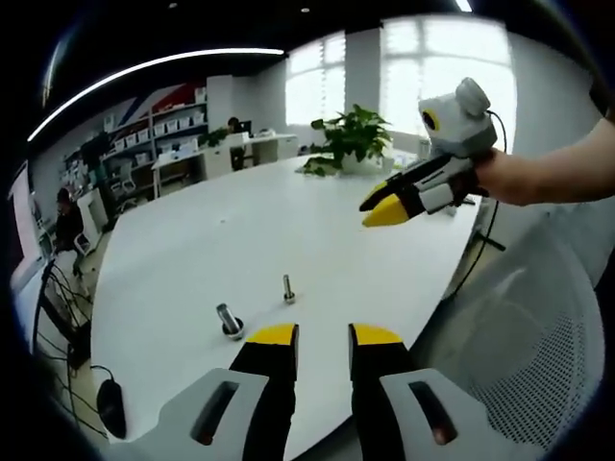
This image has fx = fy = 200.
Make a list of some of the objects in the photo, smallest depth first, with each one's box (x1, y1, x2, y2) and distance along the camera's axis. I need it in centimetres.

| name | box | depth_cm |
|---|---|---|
| metal bolt | [216, 303, 241, 334] | 24.9 |
| metal bolt | [283, 275, 295, 304] | 32.5 |
| white office desk | [91, 158, 479, 459] | 47.8 |
| green potted plant | [301, 104, 391, 176] | 82.5 |
| white office desk | [151, 150, 202, 199] | 209.3 |
| green potted plant | [198, 127, 228, 148] | 266.9 |
| white office desk | [228, 134, 299, 164] | 330.9 |
| white storage box | [165, 119, 179, 133] | 338.1 |
| white storage box | [194, 87, 207, 104] | 352.5 |
| white storage box | [192, 112, 205, 126] | 376.7 |

